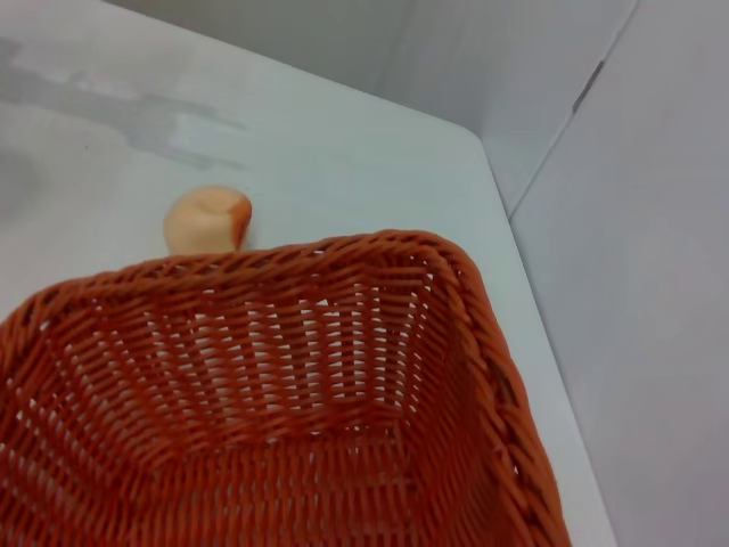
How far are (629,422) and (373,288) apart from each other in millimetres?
199

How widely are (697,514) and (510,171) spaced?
404mm

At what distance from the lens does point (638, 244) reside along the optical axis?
0.443 m

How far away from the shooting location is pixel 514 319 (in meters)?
0.531

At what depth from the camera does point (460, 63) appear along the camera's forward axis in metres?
0.812

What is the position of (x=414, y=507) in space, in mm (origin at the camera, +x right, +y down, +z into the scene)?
(19, 107, 318)

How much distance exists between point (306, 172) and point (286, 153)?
0.092 ft

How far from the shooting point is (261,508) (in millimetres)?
315

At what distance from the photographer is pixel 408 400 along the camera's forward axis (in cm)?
33.5

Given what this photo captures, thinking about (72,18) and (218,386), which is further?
(72,18)

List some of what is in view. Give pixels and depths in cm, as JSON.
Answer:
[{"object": "orange basket", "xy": [286, 399], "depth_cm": 33.3}, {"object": "egg yolk pastry", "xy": [206, 220], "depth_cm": 41.4}]

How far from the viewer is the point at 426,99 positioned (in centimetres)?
84.4

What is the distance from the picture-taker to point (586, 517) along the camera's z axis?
15.83 inches

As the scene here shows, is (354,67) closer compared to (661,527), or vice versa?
(661,527)

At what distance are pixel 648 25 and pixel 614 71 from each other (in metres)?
0.042

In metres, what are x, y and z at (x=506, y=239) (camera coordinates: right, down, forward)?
(0.121, -0.032, 0.622)

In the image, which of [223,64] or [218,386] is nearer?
[218,386]

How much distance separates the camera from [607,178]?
50.0 cm
